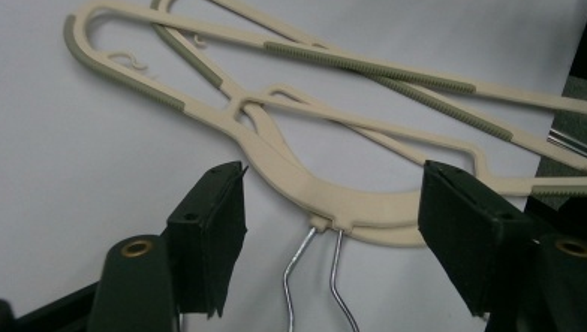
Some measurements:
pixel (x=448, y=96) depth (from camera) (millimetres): 225
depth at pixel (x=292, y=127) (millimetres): 198
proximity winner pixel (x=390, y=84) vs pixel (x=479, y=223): pixel (x=479, y=223)
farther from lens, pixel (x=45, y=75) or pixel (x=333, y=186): pixel (x=45, y=75)
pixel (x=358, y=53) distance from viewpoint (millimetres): 244
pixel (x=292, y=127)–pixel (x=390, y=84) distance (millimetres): 80
